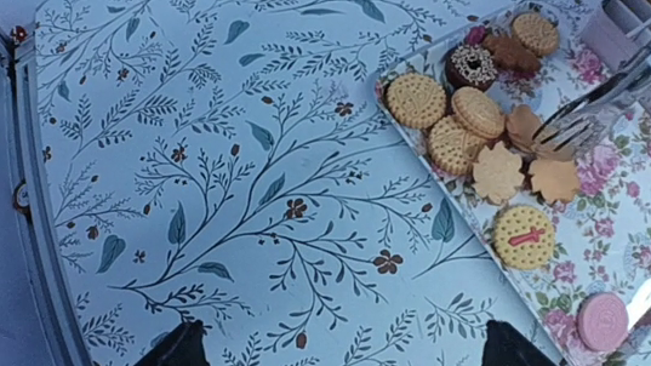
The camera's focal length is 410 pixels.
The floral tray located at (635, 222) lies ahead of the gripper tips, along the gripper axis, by sixteen centimetres.
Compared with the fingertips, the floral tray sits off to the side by twenty-four centimetres right.
